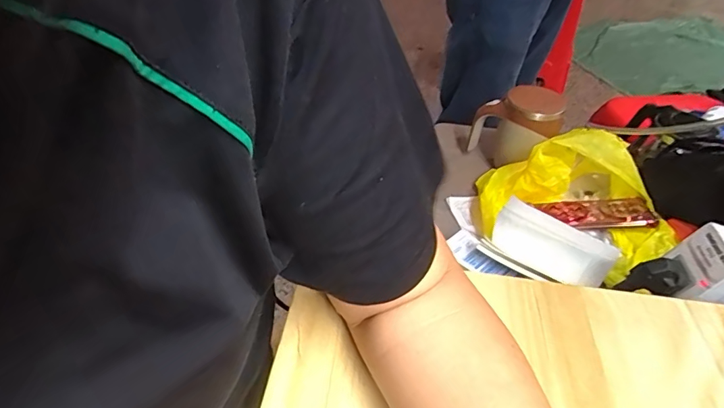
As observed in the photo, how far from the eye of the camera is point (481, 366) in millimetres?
232

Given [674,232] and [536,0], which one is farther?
[536,0]

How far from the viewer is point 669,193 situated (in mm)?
717

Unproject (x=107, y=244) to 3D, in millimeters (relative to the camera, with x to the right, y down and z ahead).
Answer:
(-82, 13, 146)

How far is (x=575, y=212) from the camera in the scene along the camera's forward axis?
0.64m

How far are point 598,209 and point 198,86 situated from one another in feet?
2.04

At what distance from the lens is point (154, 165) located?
151mm

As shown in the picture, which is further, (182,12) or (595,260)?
(595,260)

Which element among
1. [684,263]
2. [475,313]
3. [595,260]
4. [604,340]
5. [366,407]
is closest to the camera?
[475,313]

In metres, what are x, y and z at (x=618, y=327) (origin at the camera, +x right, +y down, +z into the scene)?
(0.194, 0.093, 0.345)

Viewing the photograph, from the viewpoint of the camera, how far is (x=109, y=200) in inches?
5.67

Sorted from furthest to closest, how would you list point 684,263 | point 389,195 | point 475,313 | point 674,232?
point 674,232 > point 684,263 > point 475,313 > point 389,195

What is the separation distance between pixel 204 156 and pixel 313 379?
198 millimetres

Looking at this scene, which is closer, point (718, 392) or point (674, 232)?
point (718, 392)

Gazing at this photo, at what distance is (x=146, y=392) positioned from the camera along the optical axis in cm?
17.4

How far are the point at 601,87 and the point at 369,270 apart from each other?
7.689 ft

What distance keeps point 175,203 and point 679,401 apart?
1.114 feet

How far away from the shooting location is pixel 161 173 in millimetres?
154

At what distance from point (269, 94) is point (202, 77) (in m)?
0.02

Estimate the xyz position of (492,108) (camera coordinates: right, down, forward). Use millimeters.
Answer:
(206, -151, 720)

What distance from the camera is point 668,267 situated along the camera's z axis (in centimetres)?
42.1

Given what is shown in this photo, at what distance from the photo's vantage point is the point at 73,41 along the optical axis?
4.63 inches

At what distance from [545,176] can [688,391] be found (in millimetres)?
344
